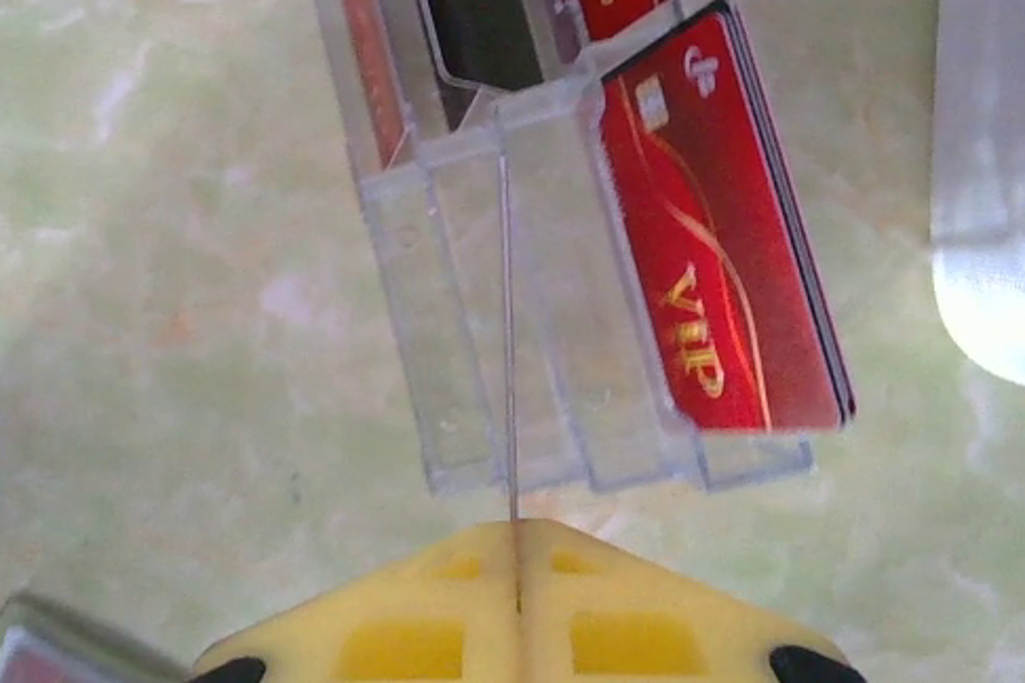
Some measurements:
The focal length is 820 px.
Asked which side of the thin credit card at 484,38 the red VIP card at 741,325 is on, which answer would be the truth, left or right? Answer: right
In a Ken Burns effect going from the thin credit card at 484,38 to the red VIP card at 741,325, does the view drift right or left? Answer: right
